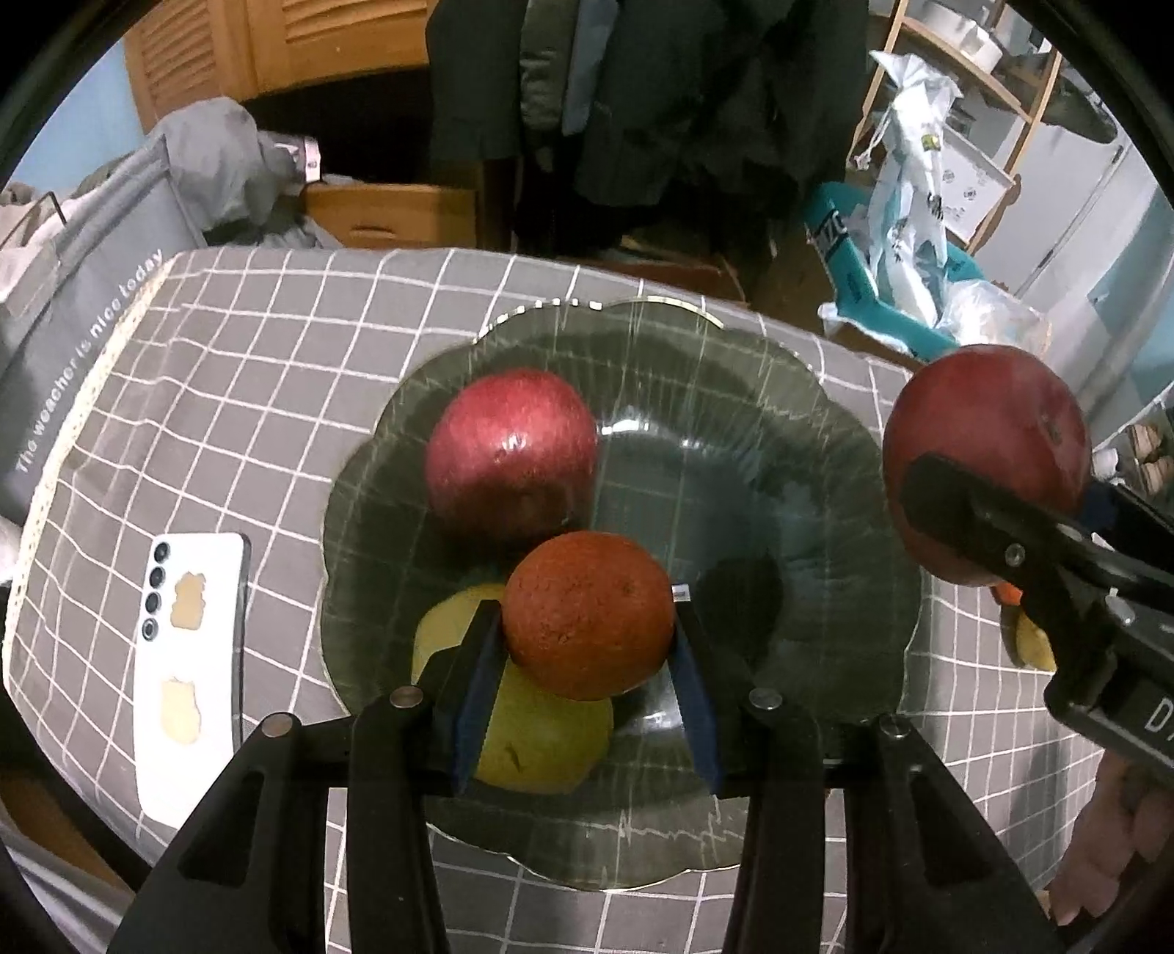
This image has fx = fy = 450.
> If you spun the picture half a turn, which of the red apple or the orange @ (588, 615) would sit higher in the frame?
the orange
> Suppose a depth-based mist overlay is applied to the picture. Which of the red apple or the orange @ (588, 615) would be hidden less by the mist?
the orange
